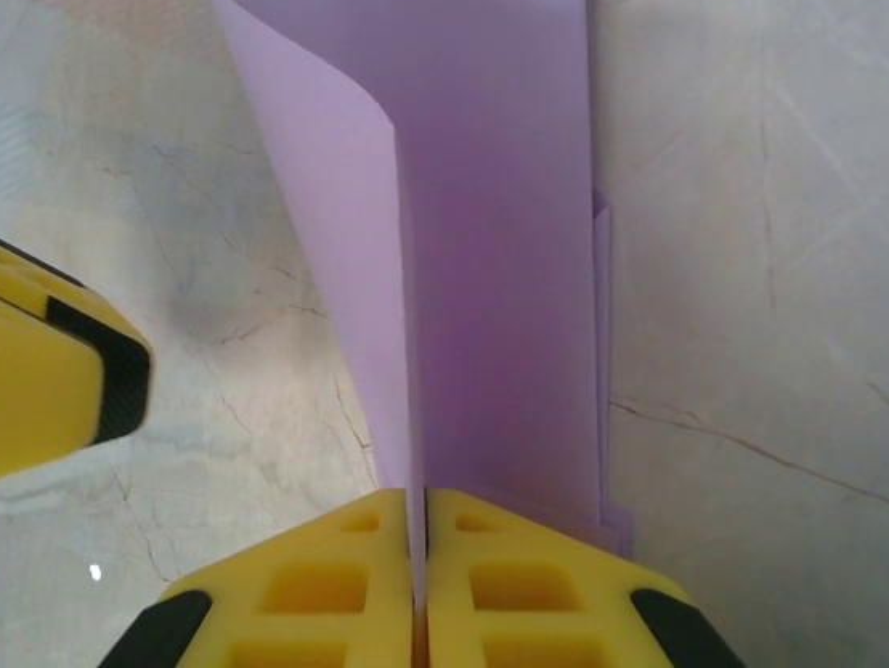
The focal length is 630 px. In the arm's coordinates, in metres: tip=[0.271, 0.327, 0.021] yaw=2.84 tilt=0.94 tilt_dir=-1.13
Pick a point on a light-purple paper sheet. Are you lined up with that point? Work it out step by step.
Light-purple paper sheet: at (414, 81)
Where the gripper would land if lowered straight down: (464, 513)
Error right in the image ≈ -0.005 m
Error up in the image ≈ 0.074 m
Image right, in the arm's axes = (cos(yaw), sin(yaw)) = (cos(2.84), sin(2.84)) = (-0.955, 0.297)
Image up, in the arm's axes = (-sin(yaw), cos(yaw)) = (-0.297, -0.955)
Move = error right × image right + error up × image up = -0.005 × (-0.955, 0.297) + 0.074 × (-0.297, -0.955) = (-0.017, -0.072) m
New position = tip + move = (0.271, 0.327) + (-0.017, -0.072) = (0.254, 0.255) m
Length of the move = √((-0.017)² + (-0.072)²) = 0.074 m
Lined up (within 0.02 m)? 0.074 ≥ 0.02, so no
